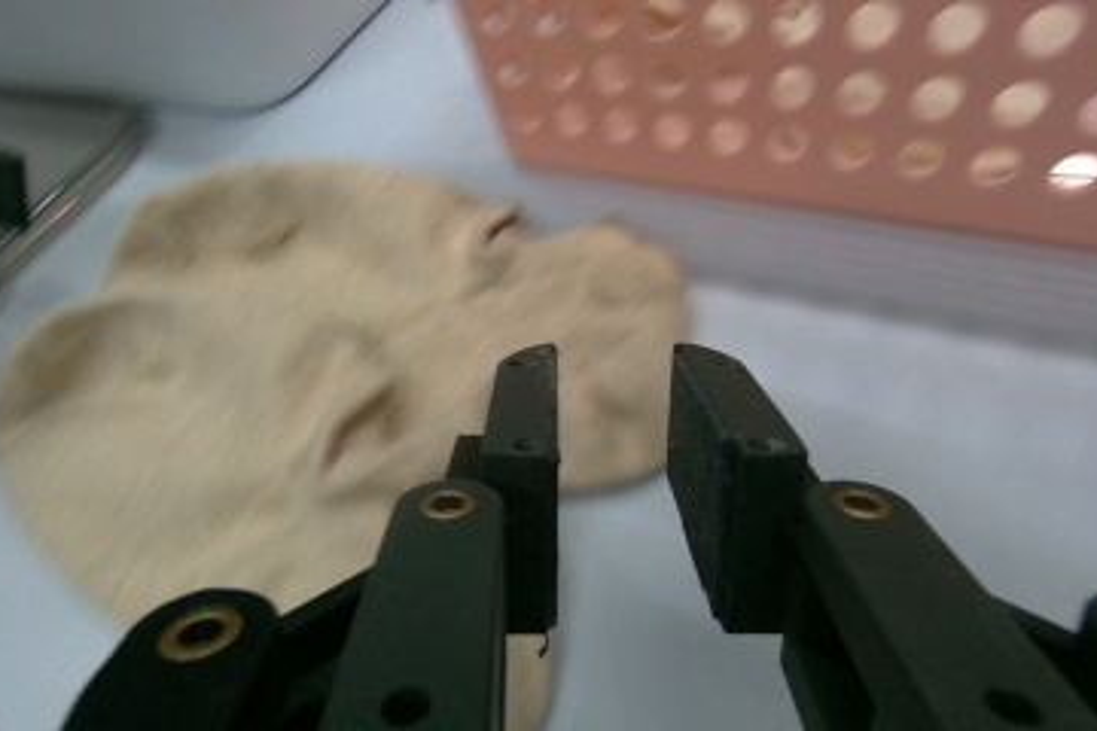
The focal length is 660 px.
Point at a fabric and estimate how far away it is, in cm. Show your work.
Pixel: (230, 403)
Opposite edges: (4, 484), (643, 243)
Apparent size = sqrt((643 - 4)^2 + (484 - 243)^2) = 683 px
True size: about 18.0 cm
Depth = focal length * true size / apparent size = 660 * 18.0 / 683 = 17.4 cm
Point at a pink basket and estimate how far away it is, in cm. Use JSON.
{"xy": [982, 114], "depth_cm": 13.6}
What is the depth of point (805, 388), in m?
0.148
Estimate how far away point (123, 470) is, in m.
0.163
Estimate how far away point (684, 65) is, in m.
0.156
